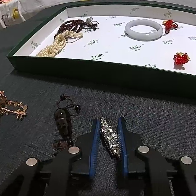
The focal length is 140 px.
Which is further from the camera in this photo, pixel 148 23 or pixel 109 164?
pixel 148 23

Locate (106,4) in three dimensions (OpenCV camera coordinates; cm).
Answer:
(1.5, -21.1, 26.6)

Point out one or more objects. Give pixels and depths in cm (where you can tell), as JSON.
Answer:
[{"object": "rhinestone bar clip", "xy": [110, 138], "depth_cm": 12.1}, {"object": "green tray", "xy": [118, 74], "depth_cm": 14.1}, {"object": "white bangle", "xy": [143, 29]}, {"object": "tassel", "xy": [62, 117], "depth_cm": 13.4}, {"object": "pearl necklace", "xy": [56, 44]}]

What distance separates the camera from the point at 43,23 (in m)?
0.253

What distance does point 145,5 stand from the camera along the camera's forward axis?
0.778 ft

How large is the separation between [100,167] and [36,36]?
25.9cm

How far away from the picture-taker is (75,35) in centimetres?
23.9

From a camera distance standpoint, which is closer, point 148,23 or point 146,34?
point 146,34

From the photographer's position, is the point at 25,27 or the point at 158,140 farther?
the point at 25,27

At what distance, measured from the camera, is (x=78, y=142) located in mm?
91

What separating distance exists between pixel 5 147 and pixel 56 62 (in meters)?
0.125

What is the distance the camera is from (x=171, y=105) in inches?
5.26

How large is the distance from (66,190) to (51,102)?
125 mm

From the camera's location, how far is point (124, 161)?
72 millimetres

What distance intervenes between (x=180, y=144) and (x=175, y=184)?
6.1 cm

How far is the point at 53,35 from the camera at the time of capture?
27.0 cm

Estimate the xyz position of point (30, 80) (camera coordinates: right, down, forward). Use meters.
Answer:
(-0.105, -0.026, 0.196)

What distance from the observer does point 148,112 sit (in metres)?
0.135
